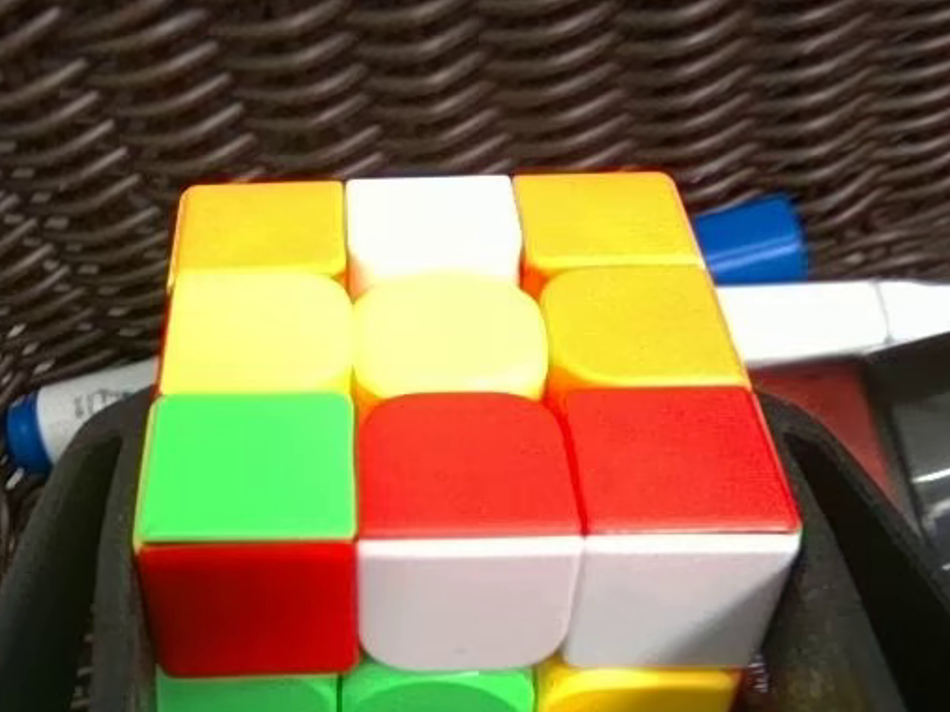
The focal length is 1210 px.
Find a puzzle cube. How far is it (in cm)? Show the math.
Pixel: (472, 522)
Edges: (137, 519), (795, 519)
Apparent span = 795 - 137 = 658 px
Real span ≈ 5.5 cm
Distance = focal length * real span / apparent span = 1210 * 5.5 / 658 = 10.1 cm
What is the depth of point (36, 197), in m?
0.19
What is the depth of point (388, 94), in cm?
18.7
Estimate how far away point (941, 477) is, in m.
0.16
